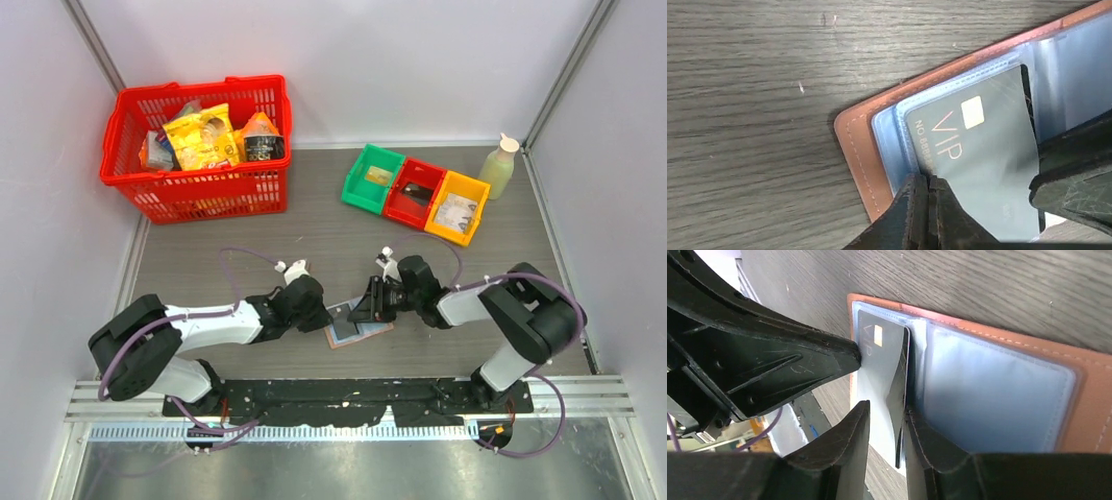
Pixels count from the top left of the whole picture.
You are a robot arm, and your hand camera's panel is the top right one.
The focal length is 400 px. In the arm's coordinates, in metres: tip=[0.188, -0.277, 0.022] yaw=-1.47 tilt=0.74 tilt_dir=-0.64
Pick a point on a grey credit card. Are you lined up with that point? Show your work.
Grey credit card: at (981, 147)
Going straight down, the gripper lands at: (913, 177)
Error right in the picture ≈ 0.026 m
Error up in the picture ≈ 0.010 m
Picture right, in the arm's axes = (cos(yaw), sin(yaw)) = (cos(-1.47), sin(-1.47)) = (0.101, -0.995)
Picture up, in the arm's axes = (-sin(yaw), cos(yaw)) = (0.995, 0.101)
Move = error right × picture right + error up × picture up = 0.026 × (0.101, -0.995) + 0.010 × (0.995, 0.101) = (0.013, -0.025) m
New position = tip + move = (0.188, -0.277) + (0.013, -0.025) = (0.201, -0.302) m
Length of the move = √(0.013² + (-0.025)²) = 0.028 m
Lined up (within 0.02 m)? 0.028 ≥ 0.02, so no
